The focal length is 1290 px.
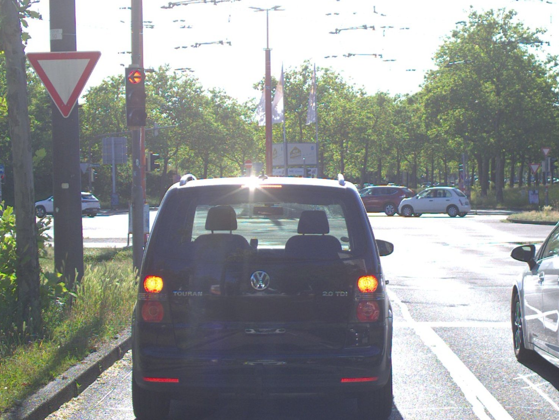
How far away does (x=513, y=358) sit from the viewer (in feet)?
39.5

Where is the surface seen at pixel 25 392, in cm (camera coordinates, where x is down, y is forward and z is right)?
(127, 912, -178)

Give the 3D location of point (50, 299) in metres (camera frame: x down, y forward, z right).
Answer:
(0.86, 12.57, -2.22)

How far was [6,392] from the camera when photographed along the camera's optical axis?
29.0ft

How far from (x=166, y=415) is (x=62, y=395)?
966mm

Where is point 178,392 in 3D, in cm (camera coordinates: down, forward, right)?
(111, 798, -62)

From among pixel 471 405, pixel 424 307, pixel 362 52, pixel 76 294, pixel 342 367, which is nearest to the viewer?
pixel 342 367

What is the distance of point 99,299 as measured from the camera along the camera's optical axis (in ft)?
45.4

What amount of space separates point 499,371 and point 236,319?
390 centimetres

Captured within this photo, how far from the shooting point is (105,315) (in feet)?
43.7

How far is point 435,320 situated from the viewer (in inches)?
612

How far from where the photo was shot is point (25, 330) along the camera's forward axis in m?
11.8

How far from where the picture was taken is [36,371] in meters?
9.90

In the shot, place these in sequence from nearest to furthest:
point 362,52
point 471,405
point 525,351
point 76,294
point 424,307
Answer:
point 471,405 < point 525,351 < point 76,294 < point 424,307 < point 362,52

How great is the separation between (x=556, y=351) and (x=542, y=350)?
0.89 m

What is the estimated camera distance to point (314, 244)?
8844 millimetres

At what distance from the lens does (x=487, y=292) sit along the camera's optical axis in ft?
65.9

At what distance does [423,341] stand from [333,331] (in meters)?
5.60

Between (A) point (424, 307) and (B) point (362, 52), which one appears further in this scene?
(B) point (362, 52)

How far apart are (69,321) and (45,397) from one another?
399 centimetres

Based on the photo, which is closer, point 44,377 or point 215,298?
point 215,298

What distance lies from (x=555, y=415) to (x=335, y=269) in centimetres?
205
